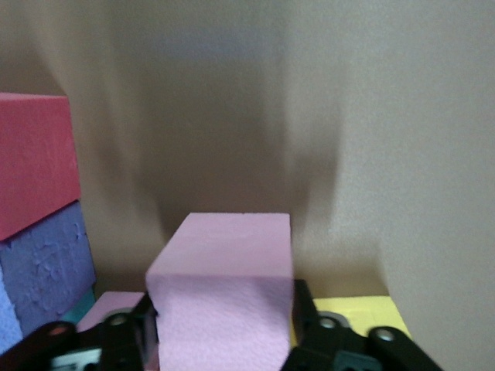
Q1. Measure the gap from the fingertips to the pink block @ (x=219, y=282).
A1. 5.1 cm.

